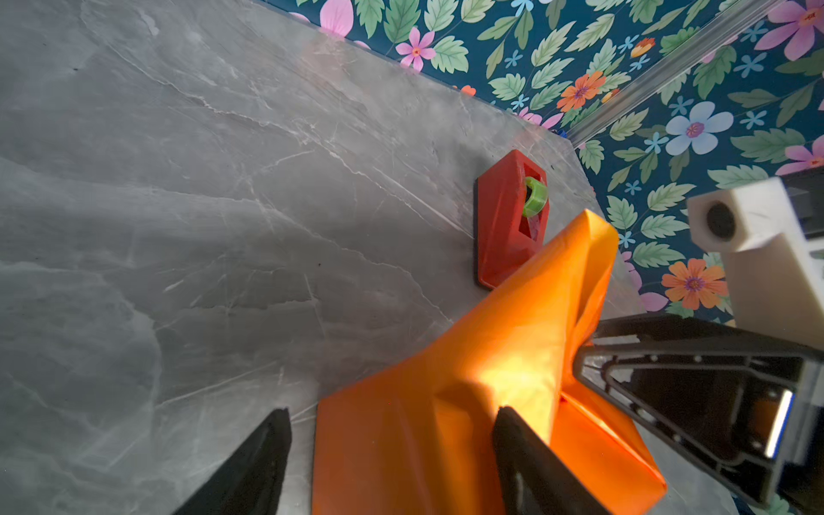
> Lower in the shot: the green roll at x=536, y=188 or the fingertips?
The fingertips
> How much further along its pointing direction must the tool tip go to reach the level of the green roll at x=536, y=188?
25.7 centimetres
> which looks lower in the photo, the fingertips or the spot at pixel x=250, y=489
The spot at pixel x=250, y=489
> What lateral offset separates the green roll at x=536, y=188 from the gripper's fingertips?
Right 16.2 centimetres
